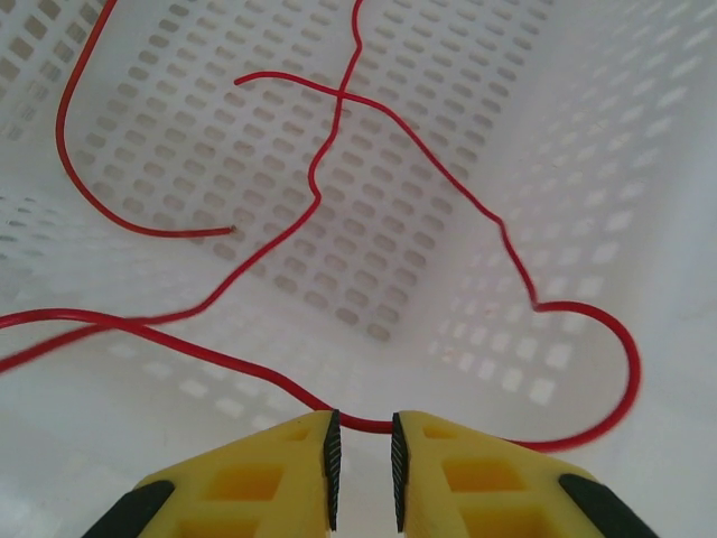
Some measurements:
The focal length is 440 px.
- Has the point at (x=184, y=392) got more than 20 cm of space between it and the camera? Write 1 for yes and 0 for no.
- 0
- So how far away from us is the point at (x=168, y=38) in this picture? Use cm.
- The camera is 21.4 cm from the point at (x=168, y=38).
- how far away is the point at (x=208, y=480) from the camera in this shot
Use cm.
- 6.6 cm, roughly.
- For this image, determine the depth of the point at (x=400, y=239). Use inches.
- It's roughly 8.1 in from the lens.
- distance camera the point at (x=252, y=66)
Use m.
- It's about 0.214 m away.
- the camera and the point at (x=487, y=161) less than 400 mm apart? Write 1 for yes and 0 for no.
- 1
